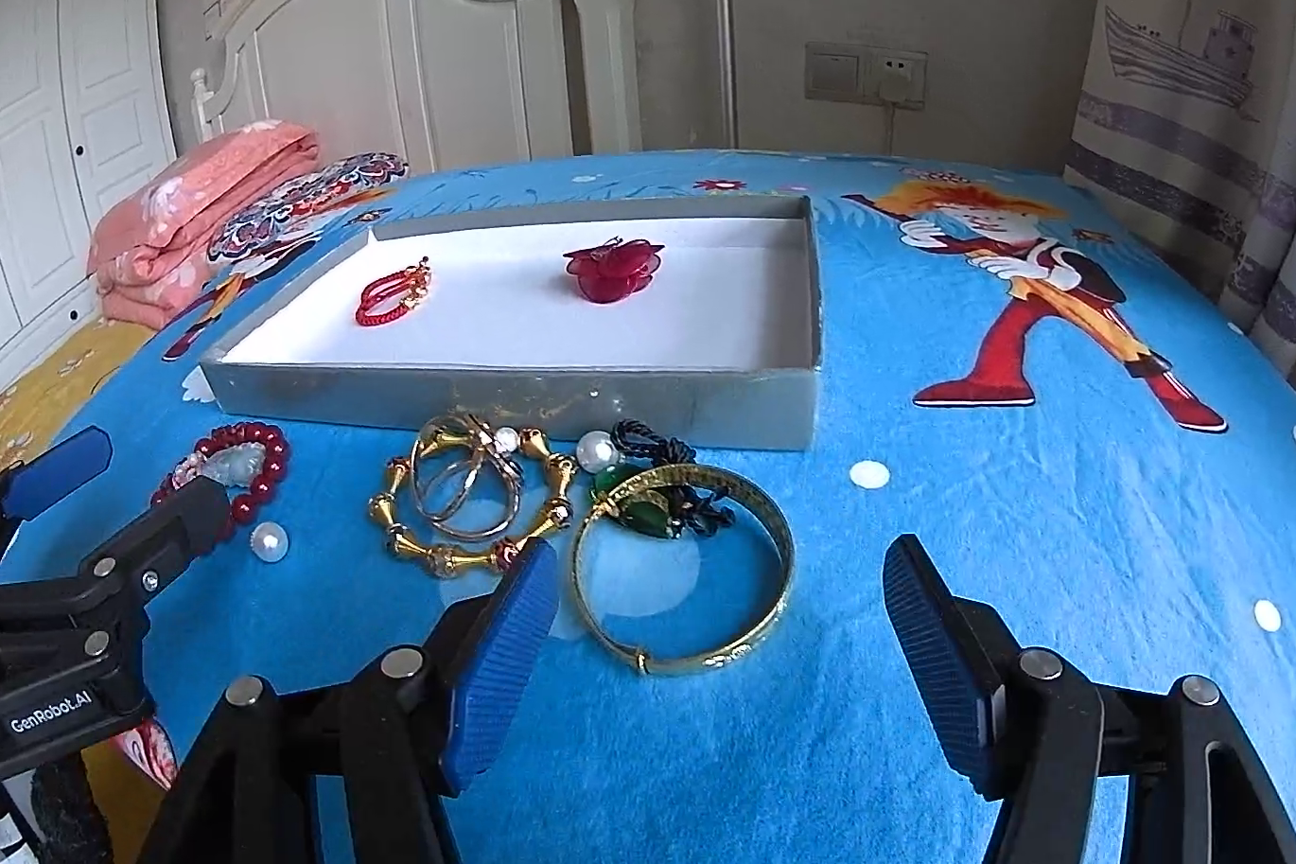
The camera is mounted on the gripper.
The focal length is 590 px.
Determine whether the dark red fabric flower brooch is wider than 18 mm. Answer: yes
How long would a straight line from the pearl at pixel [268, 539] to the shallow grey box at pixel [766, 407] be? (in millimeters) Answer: approximately 172 mm
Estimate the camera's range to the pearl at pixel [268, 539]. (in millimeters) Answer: approximately 146 mm
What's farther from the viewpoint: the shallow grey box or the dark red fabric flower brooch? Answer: the dark red fabric flower brooch
